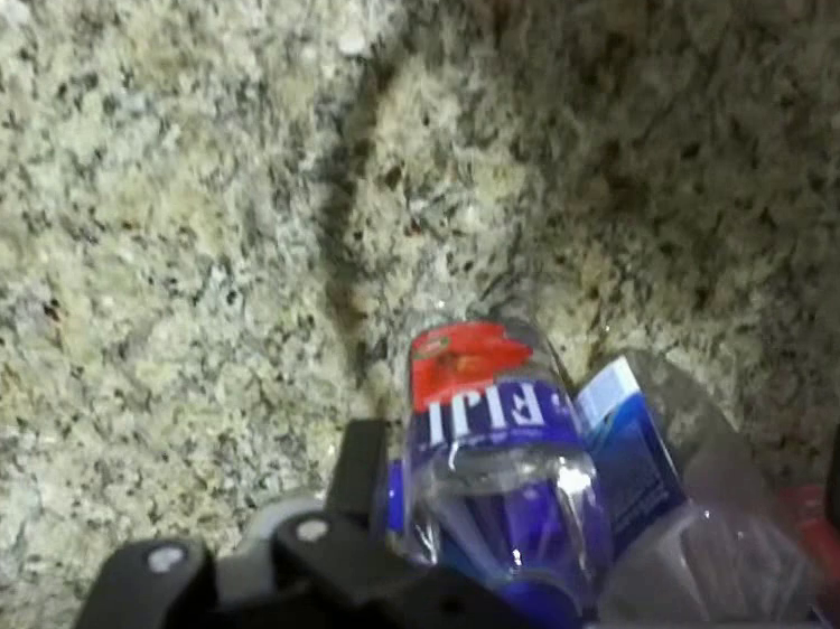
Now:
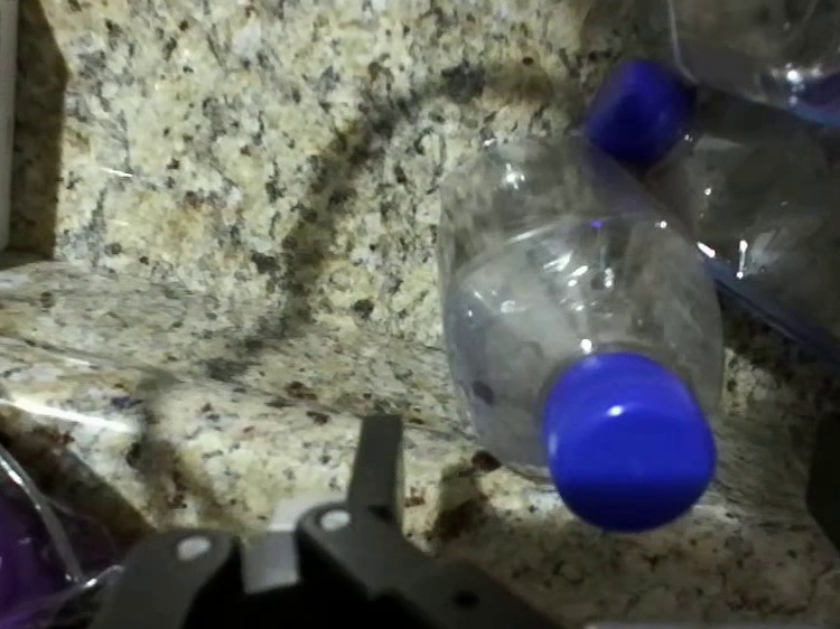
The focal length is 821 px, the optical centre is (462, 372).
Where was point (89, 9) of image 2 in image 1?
[2, 411]
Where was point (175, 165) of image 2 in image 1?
[76, 503]
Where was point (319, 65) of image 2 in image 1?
[180, 437]
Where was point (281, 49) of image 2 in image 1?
[150, 428]
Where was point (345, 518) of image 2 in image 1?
on the gripper
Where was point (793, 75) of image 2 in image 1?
hidden
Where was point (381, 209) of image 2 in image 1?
[237, 526]
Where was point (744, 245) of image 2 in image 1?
hidden
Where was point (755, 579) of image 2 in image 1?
out of view
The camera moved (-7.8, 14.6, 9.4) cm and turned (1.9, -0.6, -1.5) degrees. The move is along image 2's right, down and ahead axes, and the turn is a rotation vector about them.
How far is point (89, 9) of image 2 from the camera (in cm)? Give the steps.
Same point in image 1: (2, 411)
Lens distortion: small
Without the rotation = (2, 411) rotated by (-1.9, 0.6, 1.5) degrees = (11, 426)
Shift in y = 426 − 9 = 417 px
Pixels from centre = 426 − 372 = 54 px
Depth = (focal length × move down − pixels from centre × move ahead) / shift = (821 × 14.6 − 54 × 9.4) / 417 = (11986.6 − 507.6) / 417 = 11479 / 417 = 27.5 cm
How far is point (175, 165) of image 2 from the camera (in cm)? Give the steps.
Same point in image 1: (76, 503)
Lens distortion: small
Without the rotation = (76, 503) rotated by (-1.9, 0.6, 1.5) degrees = (81, 520)
Shift in y = 520 − 165 = 355 px
Pixels from centre = 520 − 372 = 148 px
Depth = (focal length × move down − pixels from centre × move ahead) / shift = (821 × 14.6 − 148 × 9.4) / 355 = (11986.6 − 1391.2) / 355 = 10595.4 / 355 = 29.8 cm
